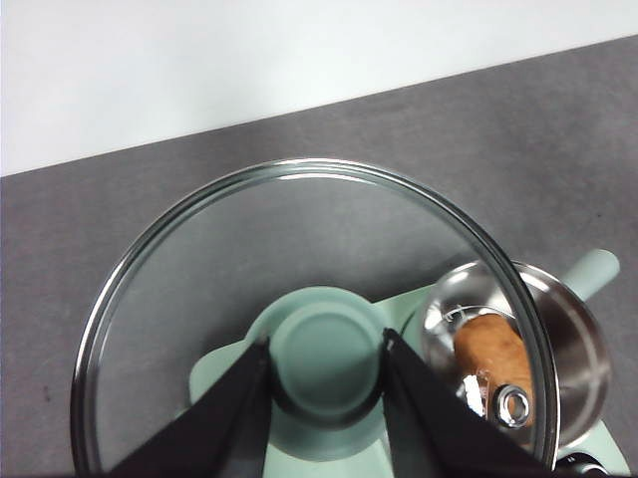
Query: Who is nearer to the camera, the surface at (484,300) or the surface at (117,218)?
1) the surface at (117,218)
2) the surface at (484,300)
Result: 2)
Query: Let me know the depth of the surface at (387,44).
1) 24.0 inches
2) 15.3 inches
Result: 1)
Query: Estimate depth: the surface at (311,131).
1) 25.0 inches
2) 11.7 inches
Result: 1)
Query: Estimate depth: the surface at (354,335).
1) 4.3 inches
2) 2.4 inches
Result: 1)
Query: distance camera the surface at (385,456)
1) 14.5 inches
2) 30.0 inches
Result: 1)
